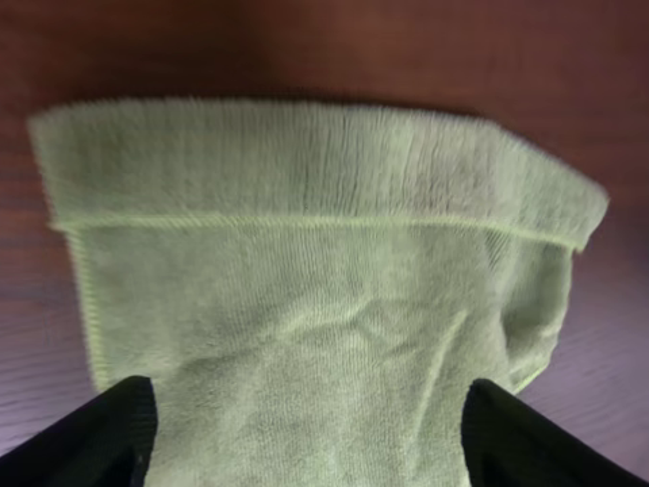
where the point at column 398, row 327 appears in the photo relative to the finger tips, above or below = above
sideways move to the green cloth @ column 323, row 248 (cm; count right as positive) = 0.9
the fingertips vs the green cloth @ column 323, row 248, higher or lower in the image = lower
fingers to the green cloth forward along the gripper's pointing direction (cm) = 10.5
